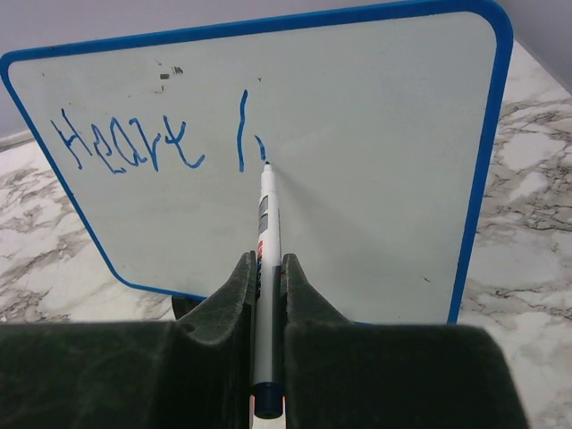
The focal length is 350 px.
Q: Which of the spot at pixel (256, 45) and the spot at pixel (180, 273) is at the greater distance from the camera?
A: That's the spot at pixel (180, 273).
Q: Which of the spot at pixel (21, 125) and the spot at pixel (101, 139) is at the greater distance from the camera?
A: That's the spot at pixel (21, 125).
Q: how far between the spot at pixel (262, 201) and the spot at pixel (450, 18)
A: Somewhere around 11.1 centimeters.
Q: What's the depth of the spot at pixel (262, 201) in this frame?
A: The camera is 16.9 centimeters from the spot at pixel (262, 201).
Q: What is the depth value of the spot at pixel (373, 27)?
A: Somewhere near 15.1 centimeters.
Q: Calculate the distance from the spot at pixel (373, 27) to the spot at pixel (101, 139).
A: Around 18.8 centimeters, point to point.
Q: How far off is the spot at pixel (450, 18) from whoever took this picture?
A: It's roughly 14.0 centimeters from the lens.
